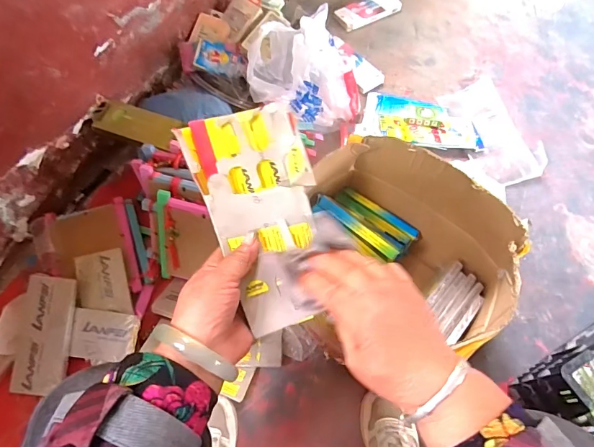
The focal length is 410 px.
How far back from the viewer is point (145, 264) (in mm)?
864

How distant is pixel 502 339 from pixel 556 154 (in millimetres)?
564

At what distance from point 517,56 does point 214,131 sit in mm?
1219

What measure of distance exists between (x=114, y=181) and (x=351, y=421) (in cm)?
73.8

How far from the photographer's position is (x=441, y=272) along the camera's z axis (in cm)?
84.1

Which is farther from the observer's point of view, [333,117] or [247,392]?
[333,117]

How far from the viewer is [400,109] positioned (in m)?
1.095

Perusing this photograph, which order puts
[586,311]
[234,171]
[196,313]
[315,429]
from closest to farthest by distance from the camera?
[196,313] → [234,171] → [315,429] → [586,311]

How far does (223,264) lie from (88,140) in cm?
72.6

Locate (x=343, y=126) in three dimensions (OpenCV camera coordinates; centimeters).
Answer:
(12.5, -25.5, 109.0)

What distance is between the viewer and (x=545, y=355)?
79.8 cm

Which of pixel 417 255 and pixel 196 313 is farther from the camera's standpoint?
pixel 417 255

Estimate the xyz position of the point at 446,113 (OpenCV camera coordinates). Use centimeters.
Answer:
(40.2, -29.5, 109.9)

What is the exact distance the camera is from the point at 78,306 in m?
0.796

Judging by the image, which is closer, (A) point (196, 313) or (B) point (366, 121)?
(A) point (196, 313)

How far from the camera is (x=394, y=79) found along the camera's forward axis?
1.178m

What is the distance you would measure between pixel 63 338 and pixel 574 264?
1079 millimetres

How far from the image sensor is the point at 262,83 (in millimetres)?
937

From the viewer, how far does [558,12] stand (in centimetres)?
138.2

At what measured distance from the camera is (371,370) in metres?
0.286

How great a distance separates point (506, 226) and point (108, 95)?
0.834 m

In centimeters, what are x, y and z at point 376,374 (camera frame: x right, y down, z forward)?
(5.7, 10.7, 28.5)

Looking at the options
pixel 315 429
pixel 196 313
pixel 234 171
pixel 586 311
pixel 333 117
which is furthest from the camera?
pixel 333 117
